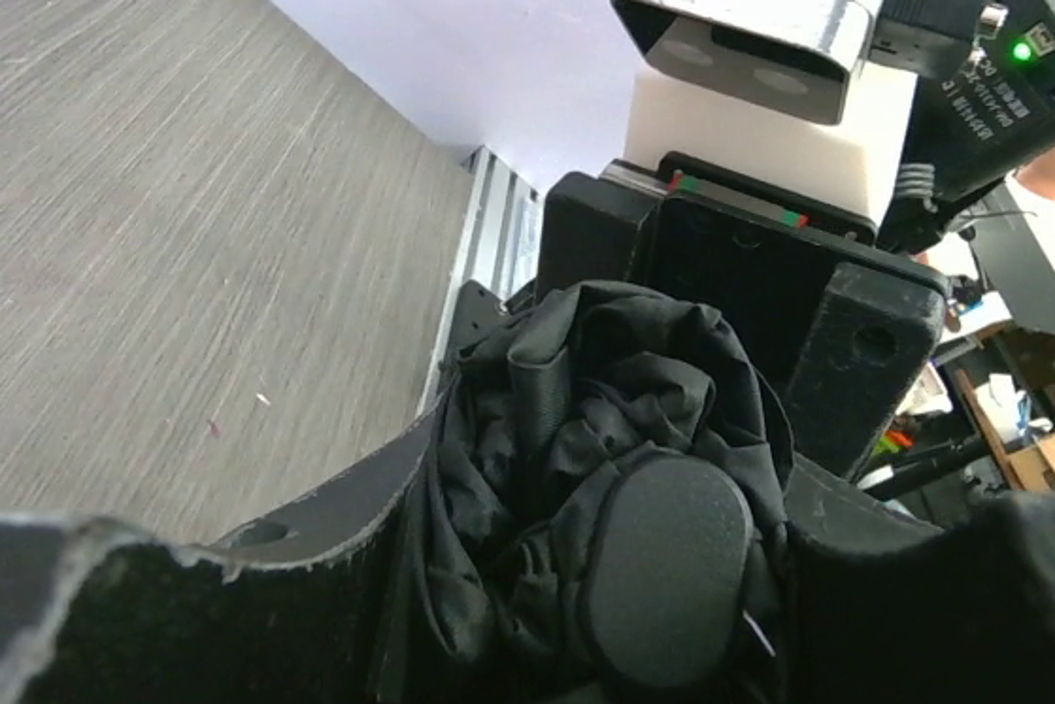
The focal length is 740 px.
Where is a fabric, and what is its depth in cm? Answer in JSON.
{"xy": [614, 378], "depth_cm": 9.4}
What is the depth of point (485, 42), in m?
0.684
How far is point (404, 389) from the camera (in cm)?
49.3
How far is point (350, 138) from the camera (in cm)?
59.6
